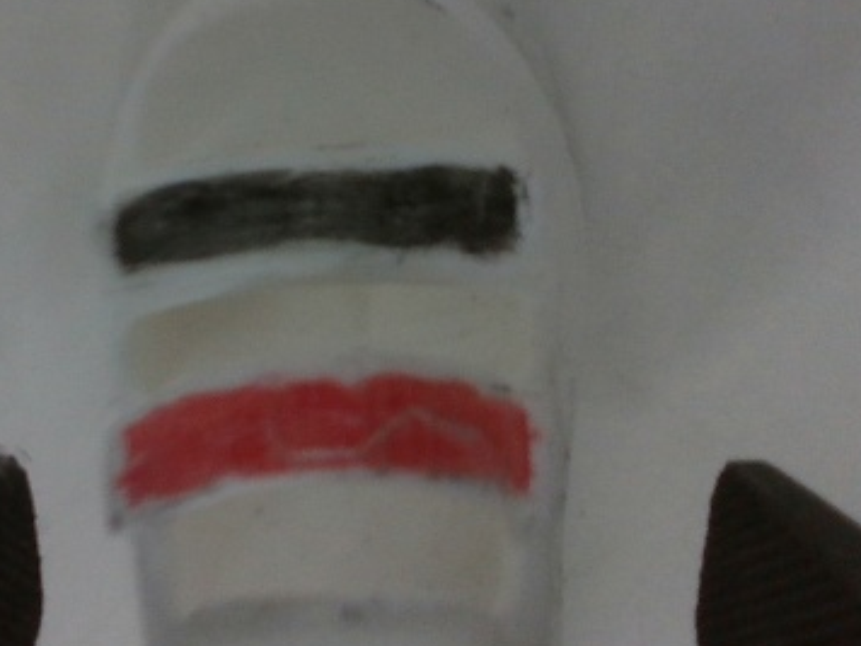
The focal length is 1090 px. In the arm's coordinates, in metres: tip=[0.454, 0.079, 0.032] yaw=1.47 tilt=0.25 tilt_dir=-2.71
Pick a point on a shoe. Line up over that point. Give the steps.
Shoe: pixel (327, 214)
Spot straight below the gripper: (363, 553)
Error right in the picture ~ -0.005 m
Error up in the picture ~ 0.037 m
Picture right, in the arm's axes = (cos(yaw), sin(yaw)) = (cos(1.47), sin(1.47)) = (0.101, 0.995)
Picture up, in the arm's axes = (-sin(yaw), cos(yaw)) = (-0.995, 0.101)
Move = error right * picture right + error up * picture up = -0.005 * (0.101, 0.995) + 0.037 * (-0.995, 0.101) = (-0.037, -0.001) m
Goal = tip + move = (0.454, 0.079) + (-0.037, -0.001) = (0.417, 0.078) m
Distance to move = sqrt((-0.037)**2 + (-0.001)**2) = 0.037 m
Lined up before moving (within 0.02 m)? 0.037 >= 0.02, so no
